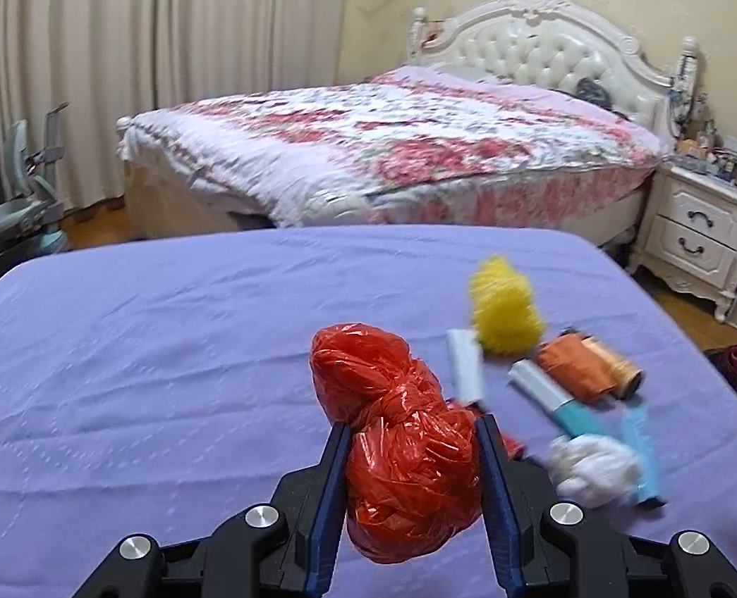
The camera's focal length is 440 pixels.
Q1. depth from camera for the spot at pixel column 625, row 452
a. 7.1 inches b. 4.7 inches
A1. a

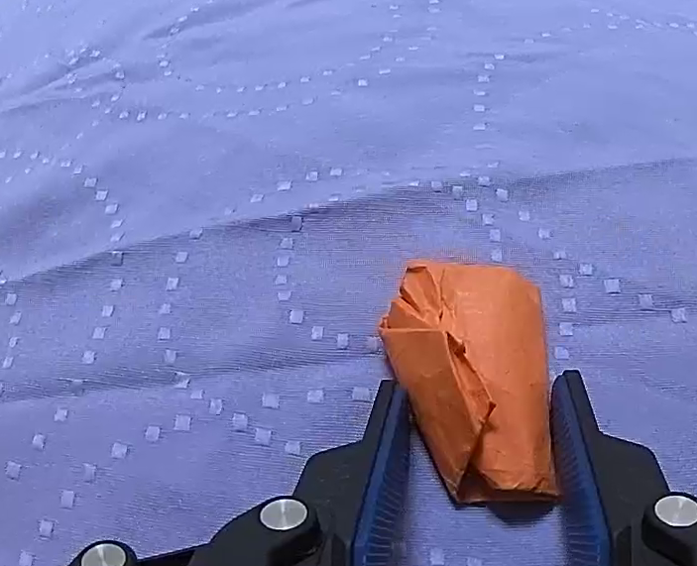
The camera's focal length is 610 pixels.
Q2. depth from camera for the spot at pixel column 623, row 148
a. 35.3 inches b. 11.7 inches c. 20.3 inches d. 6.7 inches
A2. d

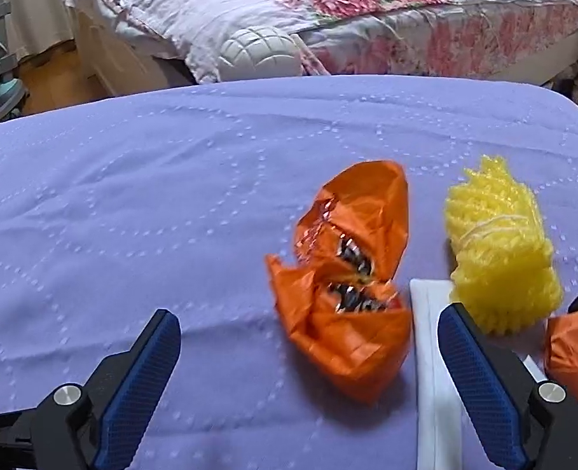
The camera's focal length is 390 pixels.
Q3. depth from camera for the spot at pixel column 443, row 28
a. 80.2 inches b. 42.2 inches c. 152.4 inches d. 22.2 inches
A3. d

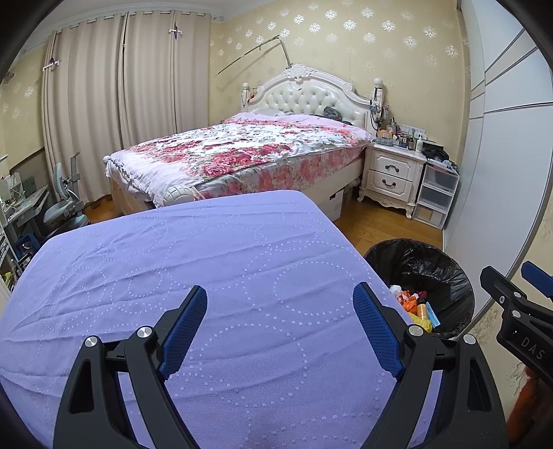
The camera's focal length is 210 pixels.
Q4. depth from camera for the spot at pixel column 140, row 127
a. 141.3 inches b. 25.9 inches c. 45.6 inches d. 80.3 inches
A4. d

